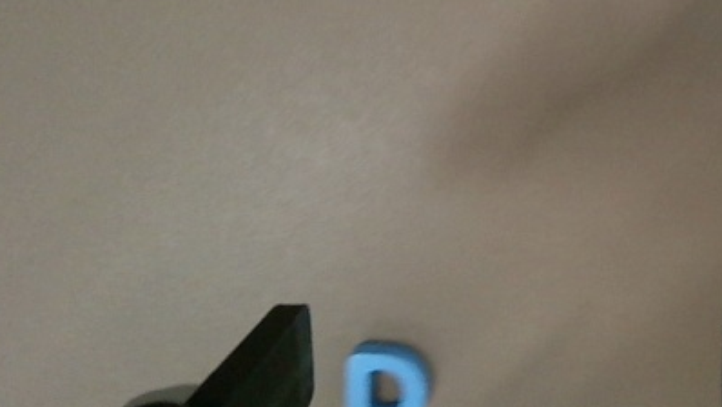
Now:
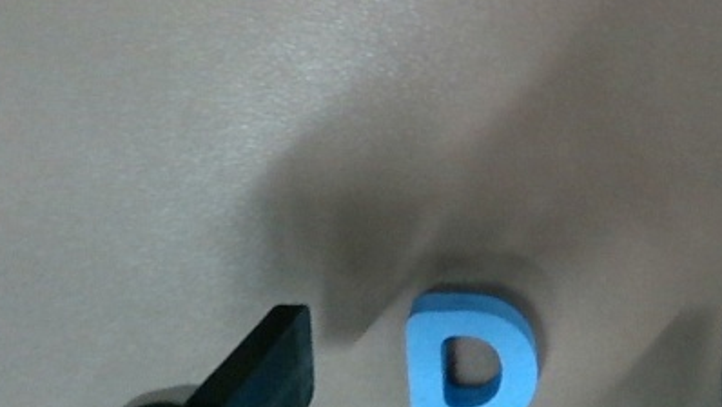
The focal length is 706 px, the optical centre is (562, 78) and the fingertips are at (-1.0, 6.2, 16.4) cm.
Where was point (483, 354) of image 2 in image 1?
[394, 383]
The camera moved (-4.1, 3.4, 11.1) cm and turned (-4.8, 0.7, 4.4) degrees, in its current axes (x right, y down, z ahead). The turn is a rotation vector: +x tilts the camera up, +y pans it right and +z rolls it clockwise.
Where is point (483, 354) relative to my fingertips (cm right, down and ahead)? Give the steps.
Match in image 1: (394, 383)
Lens distortion: small
Corrected for the turn = (394, 383) rotated by (4.8, -0.7, -4.4) degrees = (411, 328)
Disparity in x = 411 - 483 = -72 px
Pixels from centre = 411 - 562 = -151 px
Depth = (focal length × move right - pixels from centre × move ahead) / disparity = (706 × (-4.1) - (-151) × 11.1) / (-72) = (-2894.6 - (-1676.1)) / (-72) = -1218.5 / (-72) = 16.9 cm
Right of the camera = (x - centre x) × depth / focal length = (483 - 562) × 16.9 / 706 = -1.9 cm
Down from the camera = (y - centre y) × depth / focal length = (354 - 78) × 16.9 / 706 = 6.6 cm
Offset = (right, down, depth) - fingertips = (-1.9, 6.6, 16.9) - (-1.0, 6.2, 16.4) = (-0.9, 0.4, 0.5) cm
Between the fingers? yes
